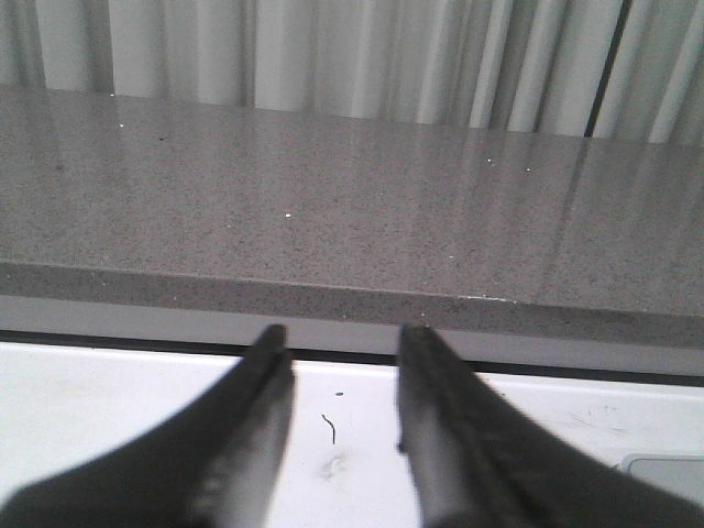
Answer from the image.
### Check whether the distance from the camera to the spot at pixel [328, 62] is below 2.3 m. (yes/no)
Yes.

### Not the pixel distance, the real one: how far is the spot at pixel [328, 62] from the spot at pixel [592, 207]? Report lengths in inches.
23.2 in.

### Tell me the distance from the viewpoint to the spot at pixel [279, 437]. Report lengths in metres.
0.102 m.

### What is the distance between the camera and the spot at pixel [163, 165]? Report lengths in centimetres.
76.2 cm.

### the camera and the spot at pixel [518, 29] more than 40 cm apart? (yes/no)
Yes.

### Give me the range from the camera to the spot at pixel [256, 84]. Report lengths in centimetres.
107.8 cm.

